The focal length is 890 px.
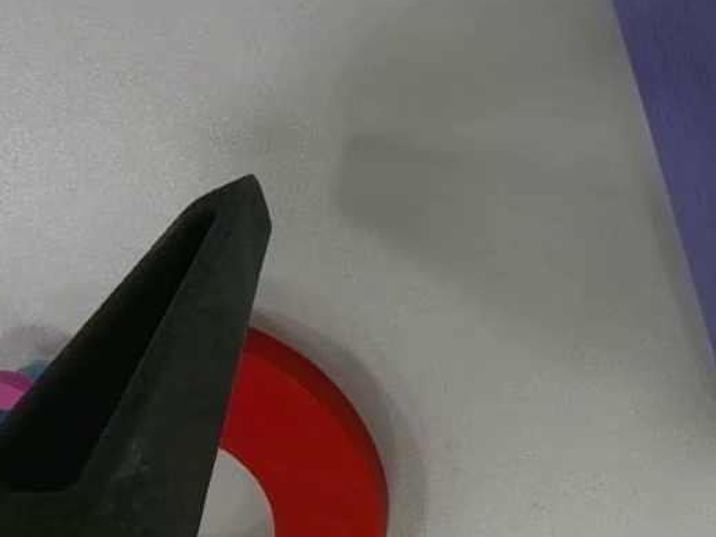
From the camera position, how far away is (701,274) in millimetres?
124

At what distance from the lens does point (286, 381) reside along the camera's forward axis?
147 mm

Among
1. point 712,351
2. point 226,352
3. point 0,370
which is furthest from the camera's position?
point 0,370

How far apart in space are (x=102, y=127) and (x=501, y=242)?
64 mm

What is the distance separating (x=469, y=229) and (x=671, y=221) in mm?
31

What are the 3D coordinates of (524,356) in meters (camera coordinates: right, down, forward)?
(0.027, 0.014, 0.142)

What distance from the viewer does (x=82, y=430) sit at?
3.56 inches

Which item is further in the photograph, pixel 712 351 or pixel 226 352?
pixel 712 351

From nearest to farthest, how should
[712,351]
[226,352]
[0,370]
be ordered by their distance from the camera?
[226,352], [712,351], [0,370]

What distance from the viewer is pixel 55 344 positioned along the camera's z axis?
16.1 centimetres

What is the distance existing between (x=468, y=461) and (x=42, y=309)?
0.074 metres

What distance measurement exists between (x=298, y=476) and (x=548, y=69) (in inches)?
3.02

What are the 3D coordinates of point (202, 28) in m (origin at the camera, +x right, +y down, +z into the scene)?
(-0.022, -0.036, 0.139)

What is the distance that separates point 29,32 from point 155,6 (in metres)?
0.020

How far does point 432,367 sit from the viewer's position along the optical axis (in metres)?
0.147

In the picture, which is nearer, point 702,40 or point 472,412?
point 702,40

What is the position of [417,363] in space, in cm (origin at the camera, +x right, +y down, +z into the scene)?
(1.0, 1.5, 14.7)

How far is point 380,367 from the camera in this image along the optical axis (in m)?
0.149

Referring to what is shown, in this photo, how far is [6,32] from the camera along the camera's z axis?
147 mm

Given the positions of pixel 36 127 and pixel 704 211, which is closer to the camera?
pixel 704 211

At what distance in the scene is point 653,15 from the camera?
0.115 meters

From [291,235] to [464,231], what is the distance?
0.027m

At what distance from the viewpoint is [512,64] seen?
0.423ft
